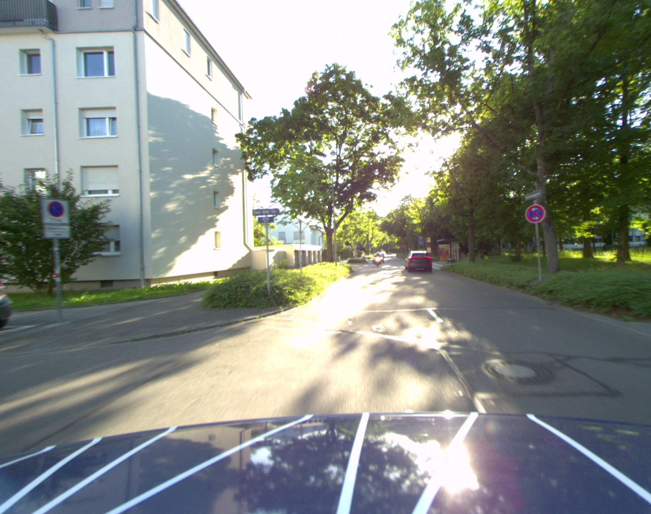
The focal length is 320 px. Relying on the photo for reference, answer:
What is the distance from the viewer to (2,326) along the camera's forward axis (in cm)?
834

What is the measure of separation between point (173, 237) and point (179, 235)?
521 millimetres

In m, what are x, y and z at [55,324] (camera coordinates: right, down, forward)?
(-6.93, 1.75, 9.45)

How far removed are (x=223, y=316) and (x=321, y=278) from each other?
7.61 m

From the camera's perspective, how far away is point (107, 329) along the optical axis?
8.66 meters

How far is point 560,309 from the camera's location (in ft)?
25.2

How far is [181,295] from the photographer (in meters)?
14.0

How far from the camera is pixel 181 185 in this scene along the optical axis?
60.3 feet

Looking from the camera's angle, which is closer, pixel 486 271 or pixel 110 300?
pixel 110 300

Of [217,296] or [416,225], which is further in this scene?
[416,225]

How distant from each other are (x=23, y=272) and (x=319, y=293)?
10439mm

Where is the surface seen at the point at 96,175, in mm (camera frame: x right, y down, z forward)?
(-10478, -3811, 16505)

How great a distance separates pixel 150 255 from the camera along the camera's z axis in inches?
630

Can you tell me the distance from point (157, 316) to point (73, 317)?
247 centimetres

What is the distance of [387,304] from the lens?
10.1m

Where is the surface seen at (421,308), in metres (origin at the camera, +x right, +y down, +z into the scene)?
(2.83, 1.51, 9.06)

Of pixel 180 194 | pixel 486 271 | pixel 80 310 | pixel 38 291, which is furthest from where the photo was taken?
pixel 180 194

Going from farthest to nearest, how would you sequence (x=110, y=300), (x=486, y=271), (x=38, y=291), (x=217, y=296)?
(x=486, y=271), (x=38, y=291), (x=110, y=300), (x=217, y=296)

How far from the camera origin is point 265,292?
33.0ft

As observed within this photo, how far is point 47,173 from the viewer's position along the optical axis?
1661 centimetres

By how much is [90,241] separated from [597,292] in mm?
16750

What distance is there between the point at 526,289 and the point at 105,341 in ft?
38.3

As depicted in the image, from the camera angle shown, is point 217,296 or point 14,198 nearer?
point 217,296
